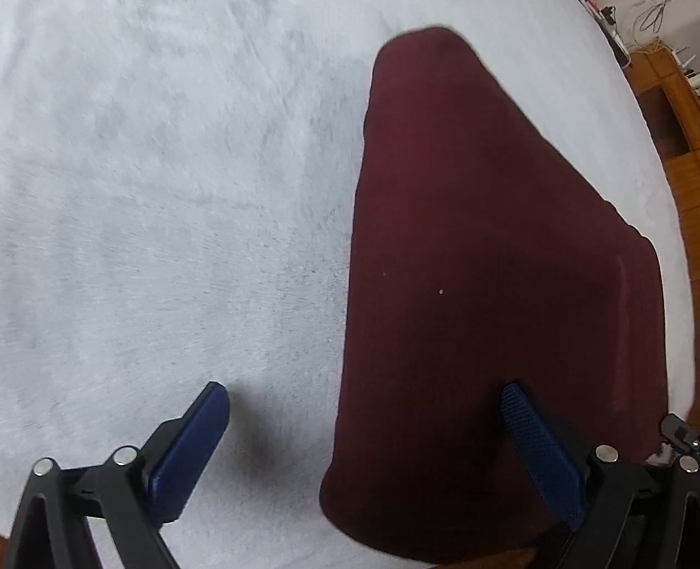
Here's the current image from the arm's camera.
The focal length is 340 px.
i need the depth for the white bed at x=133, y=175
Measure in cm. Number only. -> 11.6
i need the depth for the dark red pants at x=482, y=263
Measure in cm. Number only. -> 13.1
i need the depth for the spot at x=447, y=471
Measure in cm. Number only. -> 11.5
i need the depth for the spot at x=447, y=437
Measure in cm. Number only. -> 11.8
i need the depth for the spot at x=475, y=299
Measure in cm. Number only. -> 12.8
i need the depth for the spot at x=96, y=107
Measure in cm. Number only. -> 10.8
